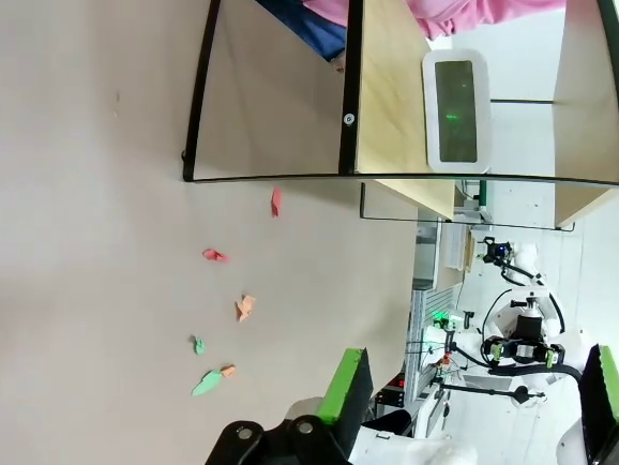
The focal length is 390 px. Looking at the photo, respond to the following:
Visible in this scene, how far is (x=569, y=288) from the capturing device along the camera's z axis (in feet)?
6.79

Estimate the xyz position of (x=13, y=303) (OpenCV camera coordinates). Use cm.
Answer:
(-21.1, 4.6, 21.4)

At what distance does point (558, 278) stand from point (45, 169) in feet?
8.53

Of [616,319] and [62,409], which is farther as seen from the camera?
[616,319]

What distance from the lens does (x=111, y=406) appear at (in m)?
0.29

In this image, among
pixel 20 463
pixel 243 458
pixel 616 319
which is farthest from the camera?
pixel 616 319

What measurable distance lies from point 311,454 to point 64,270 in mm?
265

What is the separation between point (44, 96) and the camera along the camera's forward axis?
230mm

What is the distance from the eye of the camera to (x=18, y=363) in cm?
21.3

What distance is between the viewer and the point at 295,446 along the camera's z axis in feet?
0.28

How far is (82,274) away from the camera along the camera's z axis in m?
0.28

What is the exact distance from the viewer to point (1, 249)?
0.679 ft

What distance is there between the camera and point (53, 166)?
0.810ft

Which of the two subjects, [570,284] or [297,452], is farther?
[570,284]

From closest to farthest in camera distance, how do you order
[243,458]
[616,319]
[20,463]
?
[243,458]
[20,463]
[616,319]

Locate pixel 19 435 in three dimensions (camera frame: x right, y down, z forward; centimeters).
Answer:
(-21.7, 14.5, 19.9)

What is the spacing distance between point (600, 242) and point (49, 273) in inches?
107.05

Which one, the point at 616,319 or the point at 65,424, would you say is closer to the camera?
the point at 65,424

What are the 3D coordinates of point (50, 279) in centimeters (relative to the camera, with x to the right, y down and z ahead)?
(-19.9, 3.2, 25.0)

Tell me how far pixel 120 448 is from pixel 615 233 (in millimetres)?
2751

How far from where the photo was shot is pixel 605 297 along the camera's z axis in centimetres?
195.7

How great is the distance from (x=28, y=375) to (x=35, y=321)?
42 millimetres

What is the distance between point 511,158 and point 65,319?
2.35 metres
